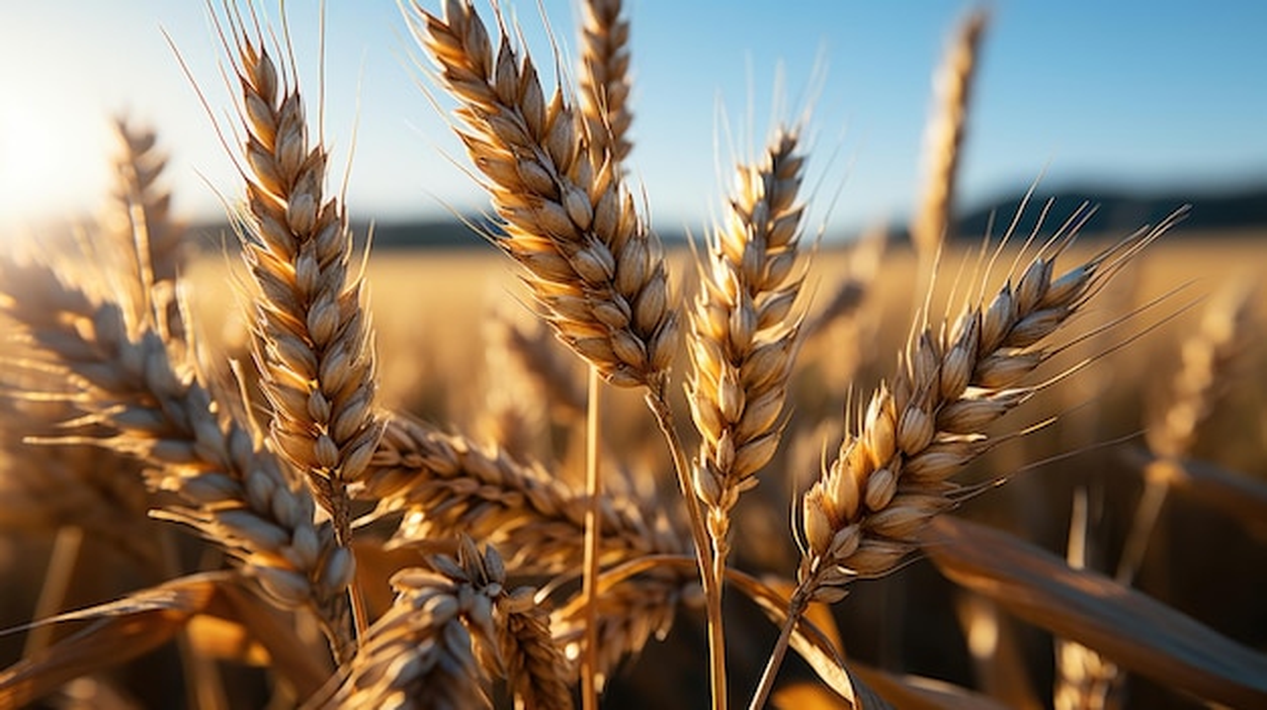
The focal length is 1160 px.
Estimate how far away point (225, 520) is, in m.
0.22
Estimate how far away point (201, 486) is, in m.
0.22
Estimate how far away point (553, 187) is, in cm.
20.7
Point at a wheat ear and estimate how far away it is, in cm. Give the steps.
Location: (302, 290)
Edge pixels: (258, 31), (347, 541)
Apparent size = sqrt((347 - 258)^2 + (541 - 31)^2) = 518 px
Actual size: about 9.0 cm
Distance = focal length * actual size / apparent size = 1160 * 9.0 / 518 = 20.2 cm
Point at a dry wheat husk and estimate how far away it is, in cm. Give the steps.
Location: (747, 328)
Edge pixels: (715, 555), (780, 130)
Apparent size = sqrt((780 - 715)^2 + (555 - 130)^2) = 430 px
Actual size: about 8.0 cm
Distance = focal length * actual size / apparent size = 1160 * 8.0 / 430 = 21.6 cm
